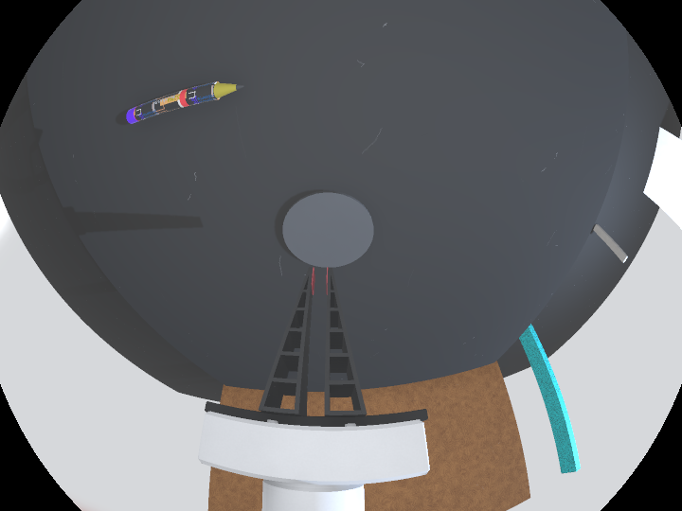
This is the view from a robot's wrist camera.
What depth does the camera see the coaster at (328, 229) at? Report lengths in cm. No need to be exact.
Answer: about 21 cm
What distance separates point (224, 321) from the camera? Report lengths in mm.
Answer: about 326 mm
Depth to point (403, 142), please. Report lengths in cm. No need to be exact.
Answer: about 16 cm
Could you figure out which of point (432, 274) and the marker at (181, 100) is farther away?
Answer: point (432, 274)
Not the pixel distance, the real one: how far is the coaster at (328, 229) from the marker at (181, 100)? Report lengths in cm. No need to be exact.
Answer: about 18 cm
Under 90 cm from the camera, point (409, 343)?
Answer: yes
